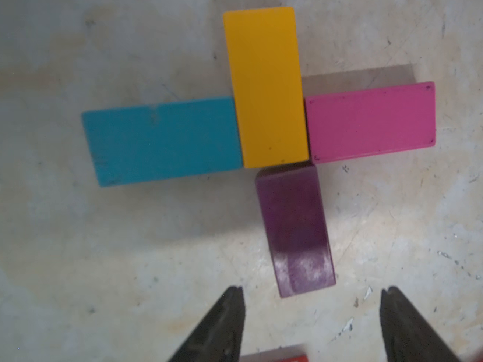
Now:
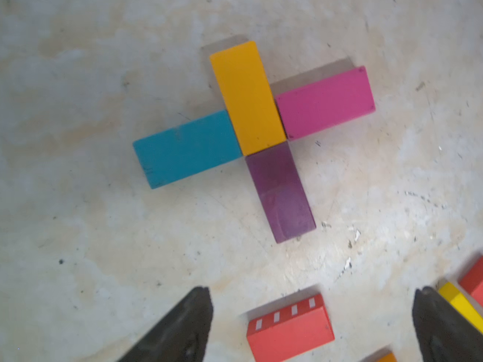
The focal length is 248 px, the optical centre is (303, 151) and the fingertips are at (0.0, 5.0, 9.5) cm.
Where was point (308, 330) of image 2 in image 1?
out of view
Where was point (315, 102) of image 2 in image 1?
[358, 116]
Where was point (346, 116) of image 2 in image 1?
[395, 145]
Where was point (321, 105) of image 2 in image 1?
[366, 123]
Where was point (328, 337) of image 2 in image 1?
out of view
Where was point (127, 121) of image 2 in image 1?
[82, 77]
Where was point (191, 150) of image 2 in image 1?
[171, 144]
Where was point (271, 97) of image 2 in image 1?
[301, 95]
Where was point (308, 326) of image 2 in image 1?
out of view
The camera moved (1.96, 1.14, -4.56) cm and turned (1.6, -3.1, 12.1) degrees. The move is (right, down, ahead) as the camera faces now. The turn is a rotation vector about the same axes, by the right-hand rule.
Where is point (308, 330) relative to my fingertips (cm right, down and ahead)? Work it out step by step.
Same point in image 1: out of view, so can't triangulate
Estimated depth ≈ 17.1 cm
Right of the camera ≈ 0.3 cm
Down from the camera ≈ 11.6 cm
From the fingertips = (right, down, depth) − fingertips = (0.3, 11.6, 17.1) − (0.0, 5.0, 9.5) = (0.3, 6.6, 7.6) cm
Would the fingertips close on that exact spot? no
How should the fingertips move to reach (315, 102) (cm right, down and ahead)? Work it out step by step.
Same point in image 1: (358, 116)
Lens distortion: small
With the camera's turn undone = (358, 116) rotated by (-1.6, 3.1, -12.1) degrees = (364, 110)
Disparity in x = 364 − 315 = 49 px
Pixels from centre = 364 − 303 = 61 px
Depth = (focal length × move right − pixels from centre × move ahead) / disparity = (248 × 1.96 − 61 × (-4.56)) / 49 = (486.08 − (-278.16)) / 49 = 764.24 / 49 = 15.6 cm
Right of the camera ≈ 0.7 cm
Down from the camera ≈ -2.9 cm
From the fingertips = (right, down, depth) − fingertips = (0.7, -2.9, 15.6) − (0.0, 5.0, 9.5) = (0.7, -7.9, 6.1) cm
Would the fingertips close on that exact spot? no
